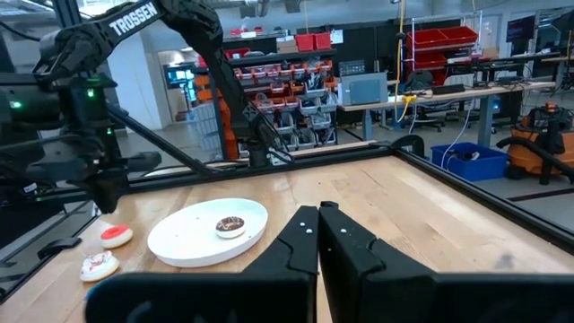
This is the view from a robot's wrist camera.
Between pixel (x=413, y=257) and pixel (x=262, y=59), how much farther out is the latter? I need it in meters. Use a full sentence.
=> Measured from the camera, pixel (x=262, y=59) sits behind pixel (x=413, y=257) by 1.63 m.
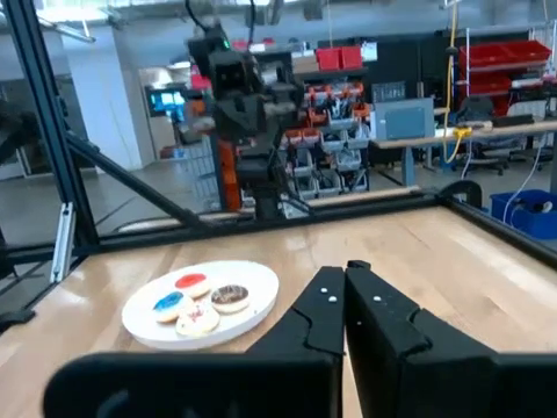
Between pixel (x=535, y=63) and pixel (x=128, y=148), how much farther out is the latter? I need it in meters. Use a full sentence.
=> Measured from the camera, pixel (x=128, y=148) sits behind pixel (x=535, y=63) by 1.30 m.
